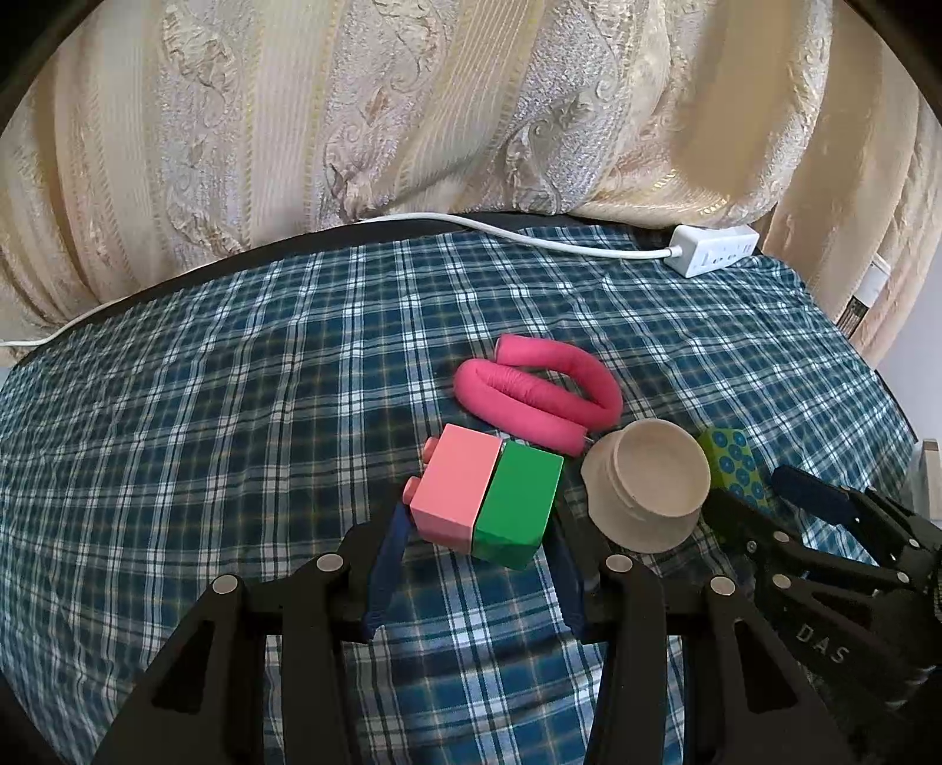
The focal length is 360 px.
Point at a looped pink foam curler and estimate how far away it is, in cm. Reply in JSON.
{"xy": [528, 407], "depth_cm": 16.4}
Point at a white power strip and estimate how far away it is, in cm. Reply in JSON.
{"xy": [707, 250], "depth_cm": 27.3}
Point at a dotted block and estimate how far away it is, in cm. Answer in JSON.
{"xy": [730, 458], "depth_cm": 15.0}
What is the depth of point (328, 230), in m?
0.30
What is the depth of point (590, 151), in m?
0.23
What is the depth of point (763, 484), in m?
0.15
